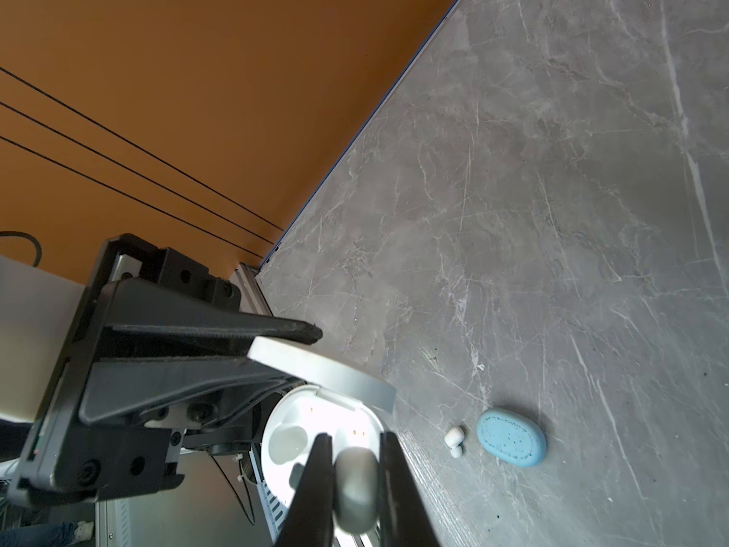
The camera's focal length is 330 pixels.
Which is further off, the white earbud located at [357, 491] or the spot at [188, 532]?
The spot at [188, 532], I'd say.
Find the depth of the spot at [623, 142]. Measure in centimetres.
Somewhere near 34.9 cm.
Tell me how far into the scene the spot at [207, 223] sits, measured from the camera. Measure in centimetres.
59.8 cm, roughly.
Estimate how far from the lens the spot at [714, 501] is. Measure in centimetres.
Its depth is about 25.2 cm.
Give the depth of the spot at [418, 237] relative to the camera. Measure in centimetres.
Maybe 45.8 cm.
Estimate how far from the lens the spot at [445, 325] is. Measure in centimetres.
Around 40.1 cm.
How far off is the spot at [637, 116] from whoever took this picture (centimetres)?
The camera is 34.9 cm from the spot at [637, 116].
